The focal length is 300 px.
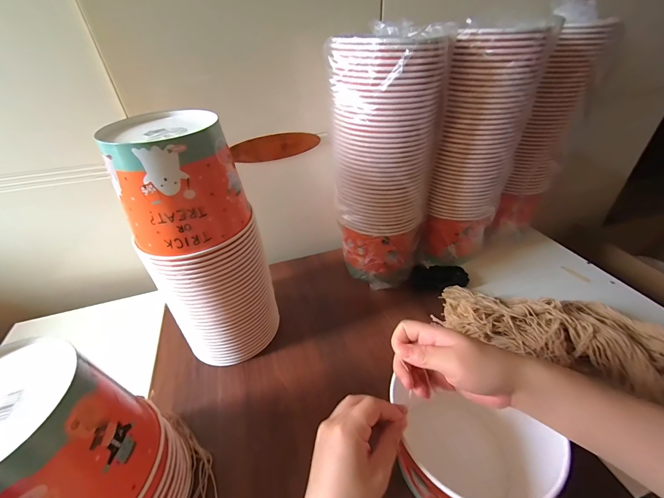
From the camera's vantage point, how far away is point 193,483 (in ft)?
1.199

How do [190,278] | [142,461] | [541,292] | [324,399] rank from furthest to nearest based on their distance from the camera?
[541,292] > [324,399] > [190,278] > [142,461]

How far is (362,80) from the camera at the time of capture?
409 millimetres

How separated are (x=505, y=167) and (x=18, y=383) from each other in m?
0.688

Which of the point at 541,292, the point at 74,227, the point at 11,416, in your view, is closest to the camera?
the point at 11,416

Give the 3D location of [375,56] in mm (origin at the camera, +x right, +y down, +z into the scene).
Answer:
(56, -250, 385)

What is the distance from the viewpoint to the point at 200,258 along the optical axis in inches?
14.89

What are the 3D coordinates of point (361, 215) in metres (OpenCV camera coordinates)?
(0.053, -0.061, 0.535)

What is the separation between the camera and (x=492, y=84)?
43.6cm

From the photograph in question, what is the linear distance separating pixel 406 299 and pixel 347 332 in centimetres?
14.5

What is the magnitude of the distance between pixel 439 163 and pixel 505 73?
0.517 ft

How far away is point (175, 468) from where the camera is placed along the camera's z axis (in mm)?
373

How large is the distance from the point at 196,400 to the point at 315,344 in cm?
20.2

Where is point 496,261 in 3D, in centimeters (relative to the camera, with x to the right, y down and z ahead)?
(37.0, 2.8, 66.9)

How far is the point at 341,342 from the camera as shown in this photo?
0.522 meters

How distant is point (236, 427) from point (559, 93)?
0.780 m

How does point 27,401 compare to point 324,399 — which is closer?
point 27,401

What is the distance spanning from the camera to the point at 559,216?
111.9cm

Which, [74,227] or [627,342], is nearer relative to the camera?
[627,342]

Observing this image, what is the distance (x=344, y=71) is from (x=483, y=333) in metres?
0.448

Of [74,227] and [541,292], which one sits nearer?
[541,292]

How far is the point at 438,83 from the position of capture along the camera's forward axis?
1.373ft

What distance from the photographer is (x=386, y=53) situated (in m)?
0.378
